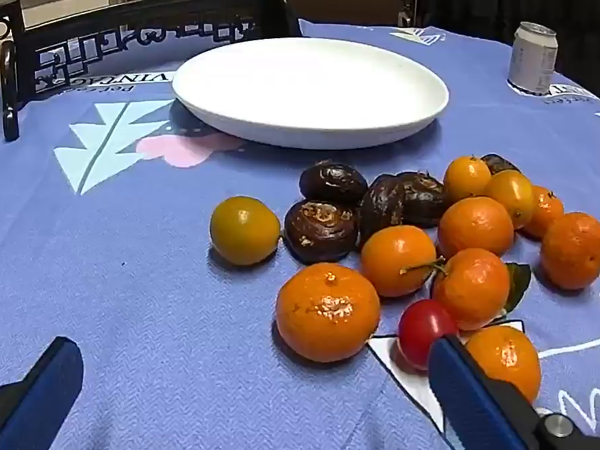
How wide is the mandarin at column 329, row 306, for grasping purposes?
4.3 centimeters
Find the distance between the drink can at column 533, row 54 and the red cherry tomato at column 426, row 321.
46.3 centimeters
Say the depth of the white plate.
39.5 centimeters
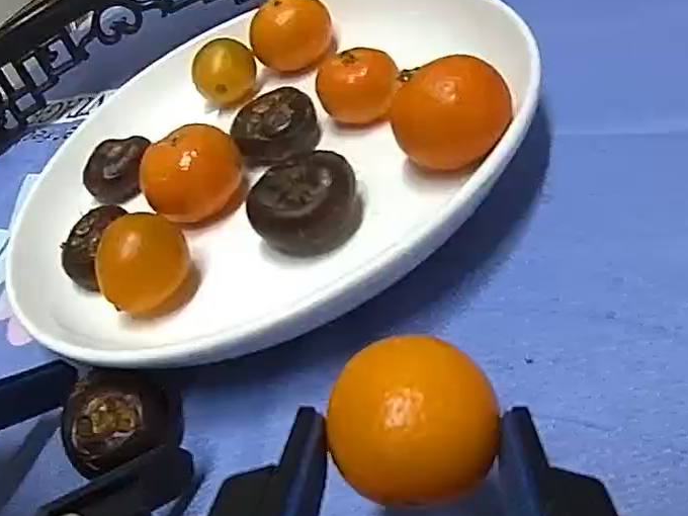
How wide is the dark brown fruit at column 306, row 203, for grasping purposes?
4.0 centimeters
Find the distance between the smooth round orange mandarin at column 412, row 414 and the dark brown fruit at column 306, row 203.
11.6 centimeters
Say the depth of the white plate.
24.3 centimeters
